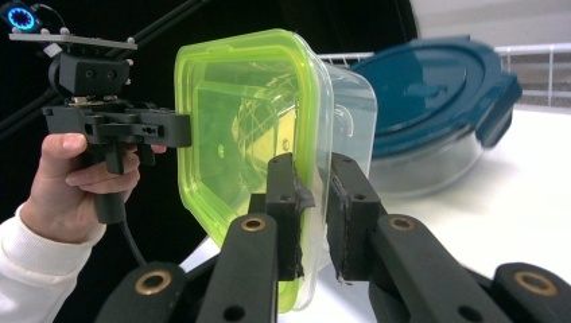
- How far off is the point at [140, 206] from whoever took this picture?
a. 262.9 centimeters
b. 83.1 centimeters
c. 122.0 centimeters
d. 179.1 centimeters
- c.
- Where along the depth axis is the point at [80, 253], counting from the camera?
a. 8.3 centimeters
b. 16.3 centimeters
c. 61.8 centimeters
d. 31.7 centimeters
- d.
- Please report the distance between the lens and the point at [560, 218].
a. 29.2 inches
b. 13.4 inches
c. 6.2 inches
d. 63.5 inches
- b.
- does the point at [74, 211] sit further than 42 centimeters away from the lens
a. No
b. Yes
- a.
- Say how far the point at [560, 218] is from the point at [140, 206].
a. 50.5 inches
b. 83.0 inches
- a.
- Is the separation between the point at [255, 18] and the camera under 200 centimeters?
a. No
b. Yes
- b.
